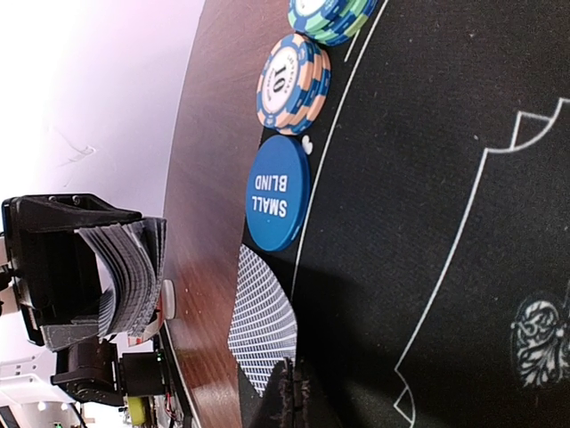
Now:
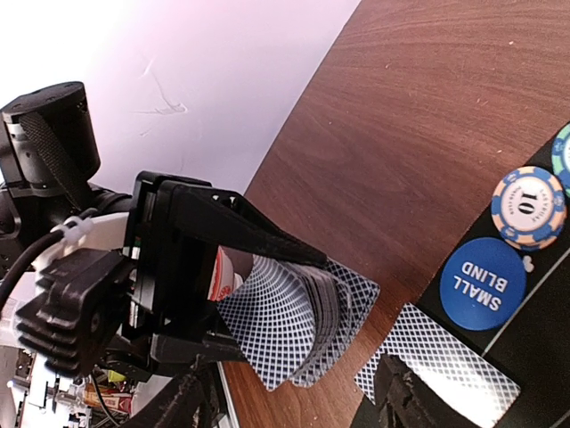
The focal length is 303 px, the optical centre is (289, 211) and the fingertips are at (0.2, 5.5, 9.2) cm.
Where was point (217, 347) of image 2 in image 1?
[83, 323]
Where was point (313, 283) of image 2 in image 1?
[102, 233]
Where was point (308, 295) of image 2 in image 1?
[100, 247]
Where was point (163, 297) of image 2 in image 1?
[41, 293]
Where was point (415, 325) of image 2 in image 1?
[247, 266]
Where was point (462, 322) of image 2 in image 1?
[266, 244]
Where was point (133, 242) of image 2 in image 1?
[10, 255]
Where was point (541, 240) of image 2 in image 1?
[298, 108]
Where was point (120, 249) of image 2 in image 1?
[6, 264]
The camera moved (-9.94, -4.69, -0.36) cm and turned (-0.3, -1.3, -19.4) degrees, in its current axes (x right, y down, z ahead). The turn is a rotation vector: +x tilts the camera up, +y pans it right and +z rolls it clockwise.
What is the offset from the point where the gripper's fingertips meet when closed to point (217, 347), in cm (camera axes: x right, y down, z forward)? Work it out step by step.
Same point in image 1: (83, 323)
Lens distortion: too large to triangulate
Depth ≈ 14.4 cm
Right of the camera ≈ -3.7 cm
Down from the camera ≈ 7.0 cm
Offset = (right, down, depth) − fingertips = (-3.7, 7.0, 14.4) − (0.2, 5.5, 9.2) = (-3.9, 1.5, 5.2) cm
Is that point where the fingertips would close? no
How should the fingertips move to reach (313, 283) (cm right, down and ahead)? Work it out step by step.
Same point in image 1: (102, 233)
Lens distortion: too large to triangulate
Depth ≈ 12.5 cm
Right of the camera = (x − centre x) × depth ÷ focal length = (313 − 289) × 12.5 ÷ 303 = 1.0 cm
Down from the camera = (y − centre y) × depth ÷ focal length = (283 − 211) × 12.5 ÷ 303 = 3.0 cm
Offset = (right, down, depth) − fingertips = (1.0, 3.0, 12.5) − (0.2, 5.5, 9.2) = (0.8, -2.5, 3.3) cm
Is that point where the fingertips would close? no
